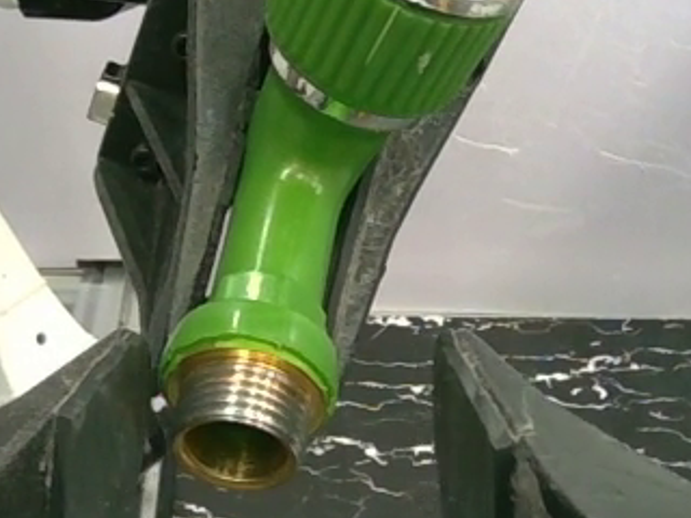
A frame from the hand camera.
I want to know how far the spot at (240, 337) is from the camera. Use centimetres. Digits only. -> 13.8
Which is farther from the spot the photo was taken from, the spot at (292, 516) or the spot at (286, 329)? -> spot at (292, 516)
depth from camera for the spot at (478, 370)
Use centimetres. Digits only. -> 12.0
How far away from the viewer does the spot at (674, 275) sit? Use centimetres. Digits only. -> 90.1
